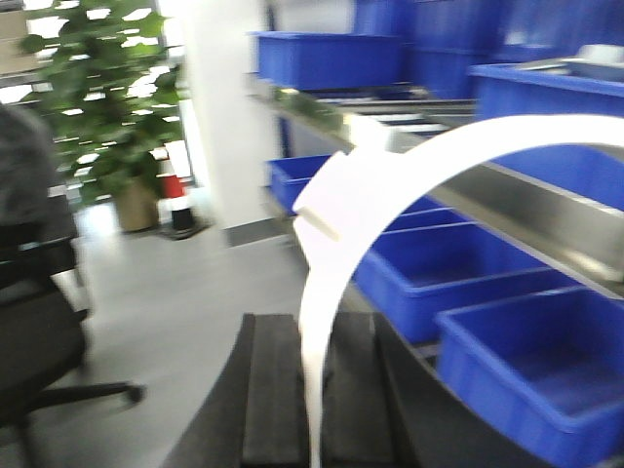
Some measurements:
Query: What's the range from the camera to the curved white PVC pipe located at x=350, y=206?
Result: 0.13 m
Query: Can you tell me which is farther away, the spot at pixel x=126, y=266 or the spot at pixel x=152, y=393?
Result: The spot at pixel x=126, y=266
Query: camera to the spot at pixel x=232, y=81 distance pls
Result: 2.45 m
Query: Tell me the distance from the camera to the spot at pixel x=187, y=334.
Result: 2.07 m
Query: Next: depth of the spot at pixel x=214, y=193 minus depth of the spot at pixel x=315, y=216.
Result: 2.56 m
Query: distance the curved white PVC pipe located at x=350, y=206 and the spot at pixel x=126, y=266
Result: 2.79 m
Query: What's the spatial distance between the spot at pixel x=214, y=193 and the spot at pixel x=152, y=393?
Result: 1.21 m
